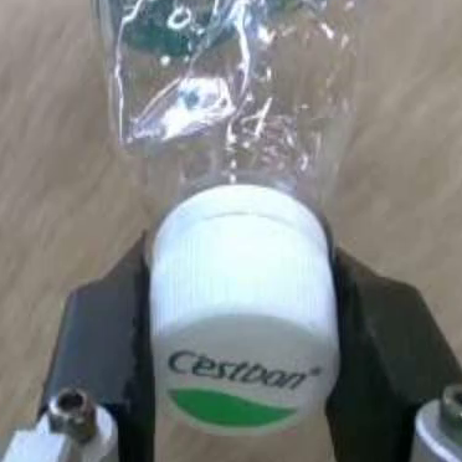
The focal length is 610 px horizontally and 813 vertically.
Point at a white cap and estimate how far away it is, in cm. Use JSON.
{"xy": [241, 301], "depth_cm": 10.1}
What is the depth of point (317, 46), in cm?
12.2
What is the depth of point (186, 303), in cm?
10.4
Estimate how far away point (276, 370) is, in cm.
10.7
